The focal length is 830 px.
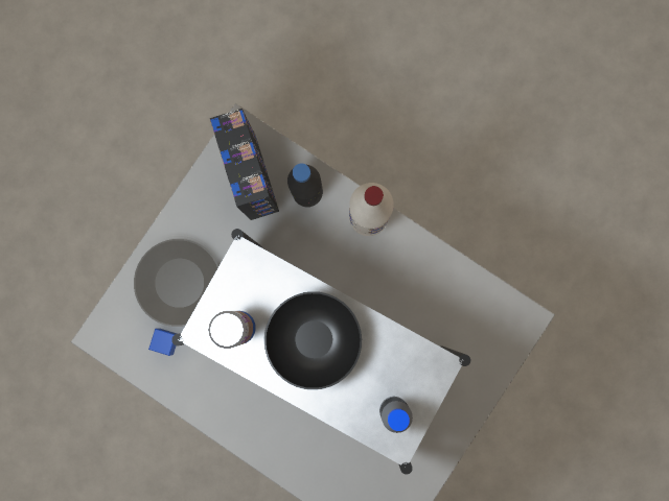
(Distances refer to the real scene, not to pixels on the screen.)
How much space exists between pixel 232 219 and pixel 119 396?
97.4 cm

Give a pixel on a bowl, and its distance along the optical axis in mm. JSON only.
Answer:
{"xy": [313, 340], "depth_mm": 1284}

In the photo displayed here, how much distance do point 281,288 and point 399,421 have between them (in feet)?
0.922

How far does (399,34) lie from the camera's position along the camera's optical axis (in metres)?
2.432

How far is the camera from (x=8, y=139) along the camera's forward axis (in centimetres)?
242.4

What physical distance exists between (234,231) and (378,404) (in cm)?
35.0

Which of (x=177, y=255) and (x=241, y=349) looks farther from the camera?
(x=177, y=255)

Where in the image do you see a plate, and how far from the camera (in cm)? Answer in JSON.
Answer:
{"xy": [172, 280], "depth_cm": 161.0}

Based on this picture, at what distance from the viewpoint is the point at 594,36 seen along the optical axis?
2.425m

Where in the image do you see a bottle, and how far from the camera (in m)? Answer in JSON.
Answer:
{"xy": [305, 185], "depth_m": 1.440}

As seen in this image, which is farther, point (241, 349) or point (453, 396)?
point (453, 396)

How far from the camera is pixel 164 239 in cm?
162.0

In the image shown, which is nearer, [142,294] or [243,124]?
[243,124]

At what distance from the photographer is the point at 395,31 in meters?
2.433

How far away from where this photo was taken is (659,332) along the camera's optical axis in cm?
236.0

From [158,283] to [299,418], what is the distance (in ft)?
1.234

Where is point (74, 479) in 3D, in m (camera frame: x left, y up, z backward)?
(0.734, -0.648, -2.350)

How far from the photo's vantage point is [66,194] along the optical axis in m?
2.410

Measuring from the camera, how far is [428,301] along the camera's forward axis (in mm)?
1605

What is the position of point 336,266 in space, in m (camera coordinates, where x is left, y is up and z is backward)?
(-0.003, -0.031, -1.612)
